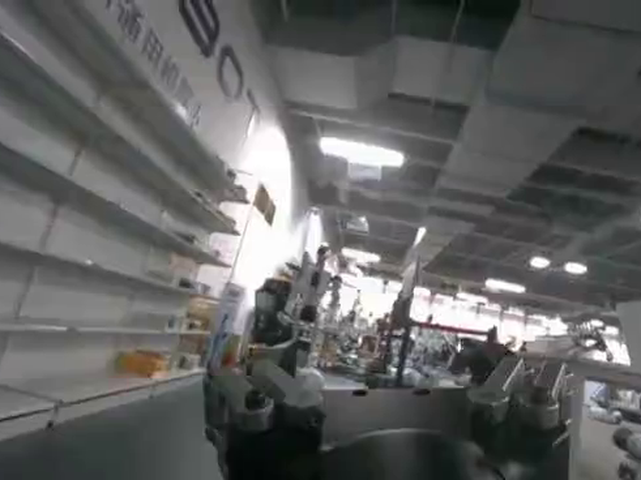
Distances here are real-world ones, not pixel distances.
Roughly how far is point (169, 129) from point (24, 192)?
961 millimetres

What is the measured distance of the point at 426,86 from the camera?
4861 mm

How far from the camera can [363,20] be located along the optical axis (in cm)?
442.0

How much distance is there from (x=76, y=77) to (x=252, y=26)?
2.533 meters

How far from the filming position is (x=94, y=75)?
7.599 ft

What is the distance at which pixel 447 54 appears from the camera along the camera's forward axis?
4.217m

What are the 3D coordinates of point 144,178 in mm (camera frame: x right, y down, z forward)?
(-1154, -408, 2990)

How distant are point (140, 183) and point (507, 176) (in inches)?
176.35

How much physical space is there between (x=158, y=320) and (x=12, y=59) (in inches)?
97.36

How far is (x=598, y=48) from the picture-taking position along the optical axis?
117.29 inches

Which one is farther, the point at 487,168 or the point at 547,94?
the point at 487,168

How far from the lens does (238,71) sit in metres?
4.251

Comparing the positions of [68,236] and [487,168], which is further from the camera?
[487,168]

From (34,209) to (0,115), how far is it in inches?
18.90

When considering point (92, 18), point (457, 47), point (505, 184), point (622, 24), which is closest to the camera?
point (92, 18)

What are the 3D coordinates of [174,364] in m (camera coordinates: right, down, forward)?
(-1.321, 1.138, 4.063)

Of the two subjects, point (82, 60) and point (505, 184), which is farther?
point (505, 184)

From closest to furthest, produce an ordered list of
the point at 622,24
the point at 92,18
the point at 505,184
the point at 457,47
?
the point at 92,18 → the point at 622,24 → the point at 457,47 → the point at 505,184

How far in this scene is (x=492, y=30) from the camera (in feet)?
12.859

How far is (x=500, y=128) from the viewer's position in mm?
4496

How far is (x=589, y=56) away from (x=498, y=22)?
1105 millimetres

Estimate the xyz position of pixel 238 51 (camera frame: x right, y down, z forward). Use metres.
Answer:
(-0.754, -1.753, 4.144)

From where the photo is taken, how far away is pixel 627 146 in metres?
4.669
